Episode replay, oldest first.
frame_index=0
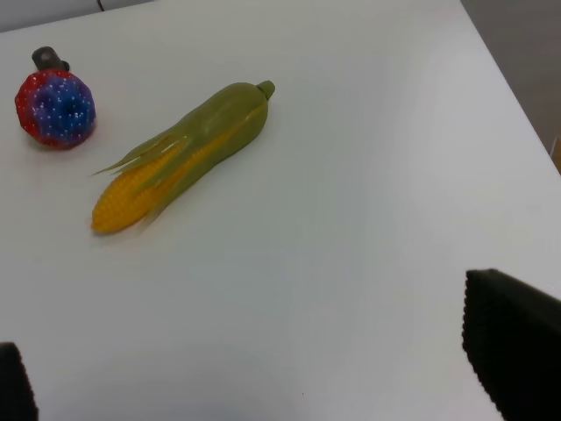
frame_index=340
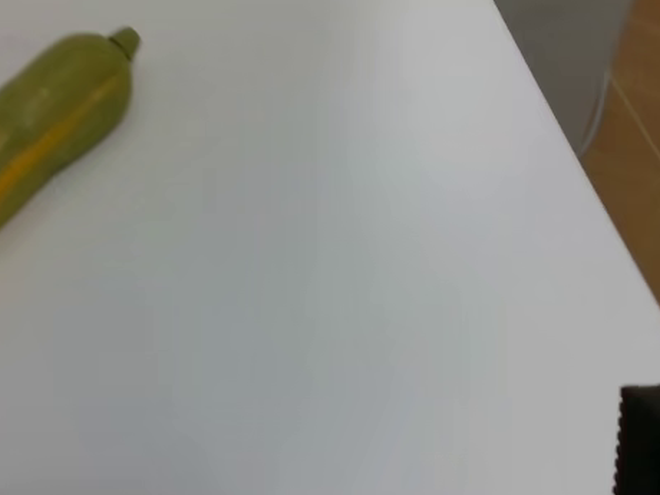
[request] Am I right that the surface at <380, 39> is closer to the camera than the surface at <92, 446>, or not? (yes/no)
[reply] No.
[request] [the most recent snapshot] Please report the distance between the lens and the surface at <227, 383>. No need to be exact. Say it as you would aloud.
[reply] Fifteen inches.
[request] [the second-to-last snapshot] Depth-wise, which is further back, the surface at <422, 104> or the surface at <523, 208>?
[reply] The surface at <422, 104>.
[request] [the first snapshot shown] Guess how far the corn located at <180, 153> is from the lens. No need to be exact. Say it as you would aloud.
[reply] Sixteen inches.
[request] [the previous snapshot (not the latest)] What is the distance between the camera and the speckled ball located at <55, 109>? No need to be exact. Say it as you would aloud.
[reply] Seventeen inches.
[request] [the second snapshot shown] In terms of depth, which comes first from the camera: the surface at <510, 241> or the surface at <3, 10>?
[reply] The surface at <510, 241>.
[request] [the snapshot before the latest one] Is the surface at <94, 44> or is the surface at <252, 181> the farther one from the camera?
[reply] The surface at <94, 44>.
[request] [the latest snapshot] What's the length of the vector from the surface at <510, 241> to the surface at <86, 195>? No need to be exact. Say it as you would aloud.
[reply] Nine inches.
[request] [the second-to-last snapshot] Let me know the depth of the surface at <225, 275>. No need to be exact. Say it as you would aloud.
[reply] Fifteen inches.
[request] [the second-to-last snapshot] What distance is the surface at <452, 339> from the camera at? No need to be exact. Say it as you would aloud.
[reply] Thirteen inches.
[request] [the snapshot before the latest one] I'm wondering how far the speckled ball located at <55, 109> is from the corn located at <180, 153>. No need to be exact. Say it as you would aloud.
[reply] Five inches.
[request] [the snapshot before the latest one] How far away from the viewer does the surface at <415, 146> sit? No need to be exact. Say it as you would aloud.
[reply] Seventeen inches.
